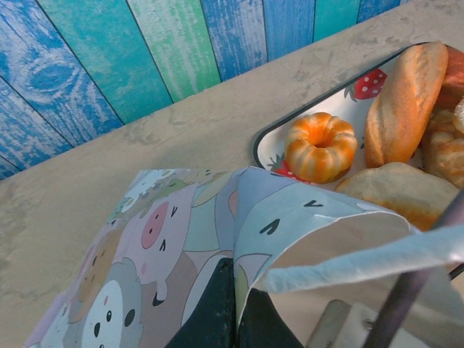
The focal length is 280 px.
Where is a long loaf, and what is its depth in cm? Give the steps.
Pixel: (402, 101)
Opposite edges: (378, 94), (430, 114)
Size in the image = √((430 - 378)² + (114 - 94)²) = 56 px
Physical size ≈ 6.4 cm
Depth = focal length × physical size / size in the image = 280 × 6.4 / 56 = 32.0 cm
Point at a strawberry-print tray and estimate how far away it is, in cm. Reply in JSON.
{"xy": [270, 141], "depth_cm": 40.3}
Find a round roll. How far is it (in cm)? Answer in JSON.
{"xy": [395, 194], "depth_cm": 27.3}
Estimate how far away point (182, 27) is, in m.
0.416
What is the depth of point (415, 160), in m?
0.357
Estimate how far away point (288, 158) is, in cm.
36.1
